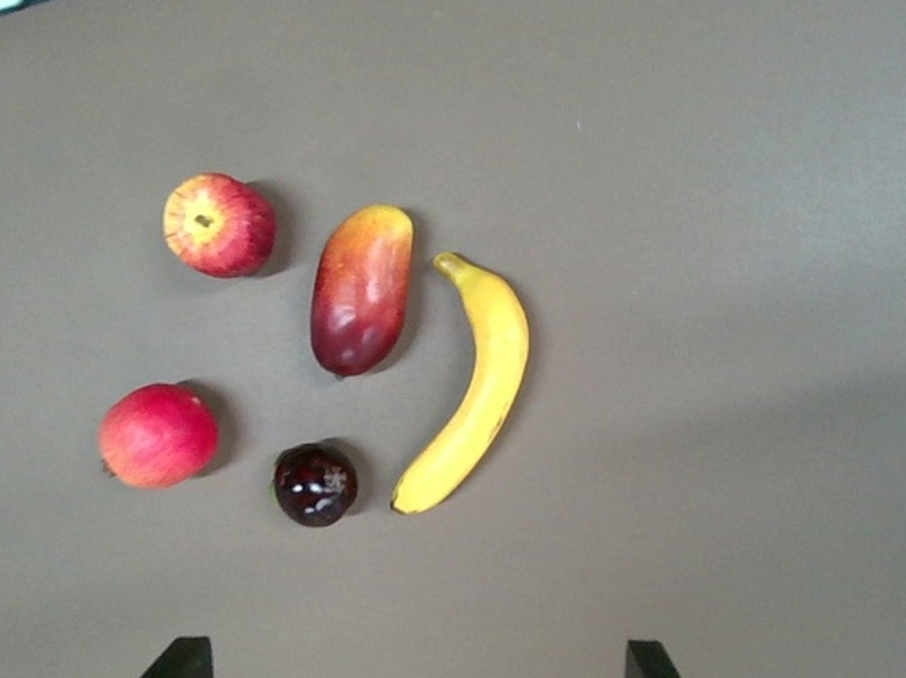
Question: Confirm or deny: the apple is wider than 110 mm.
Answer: No

